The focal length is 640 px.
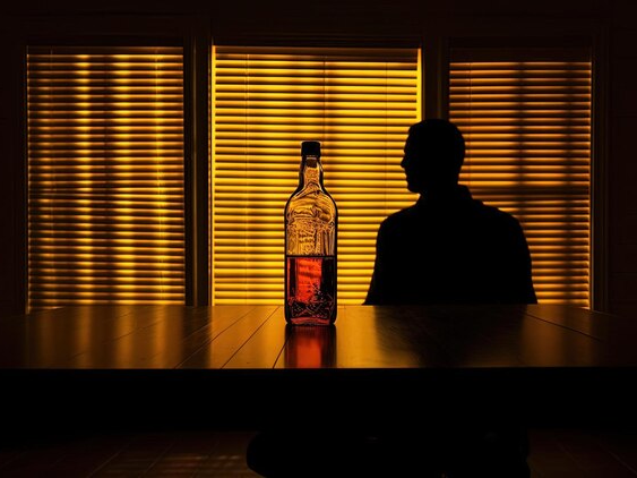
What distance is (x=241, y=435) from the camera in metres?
2.88

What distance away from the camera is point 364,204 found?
3130 mm

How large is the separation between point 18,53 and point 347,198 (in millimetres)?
1732

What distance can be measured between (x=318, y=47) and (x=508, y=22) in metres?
0.93

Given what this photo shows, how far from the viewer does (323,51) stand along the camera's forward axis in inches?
122

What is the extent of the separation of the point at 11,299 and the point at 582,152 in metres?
2.89

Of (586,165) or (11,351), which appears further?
(586,165)

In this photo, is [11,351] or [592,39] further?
[592,39]

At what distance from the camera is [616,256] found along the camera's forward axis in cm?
312

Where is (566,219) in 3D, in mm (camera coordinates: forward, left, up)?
(3141, -1222, 98)

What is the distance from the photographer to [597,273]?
311 cm

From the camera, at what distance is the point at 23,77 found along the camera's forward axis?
10.1ft

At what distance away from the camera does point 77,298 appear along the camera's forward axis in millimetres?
3138

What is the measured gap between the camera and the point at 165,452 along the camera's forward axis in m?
2.73

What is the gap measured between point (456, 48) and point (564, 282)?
49.8 inches

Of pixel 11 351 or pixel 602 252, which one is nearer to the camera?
pixel 11 351

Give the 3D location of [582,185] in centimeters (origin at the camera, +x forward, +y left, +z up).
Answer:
(314, -130, 26)

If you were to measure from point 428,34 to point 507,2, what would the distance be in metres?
0.41

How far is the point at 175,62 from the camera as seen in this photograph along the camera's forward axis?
3.09m

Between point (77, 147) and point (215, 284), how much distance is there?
3.12ft

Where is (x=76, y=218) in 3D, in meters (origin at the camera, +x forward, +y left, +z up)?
(3.12, 1.18, 0.10)
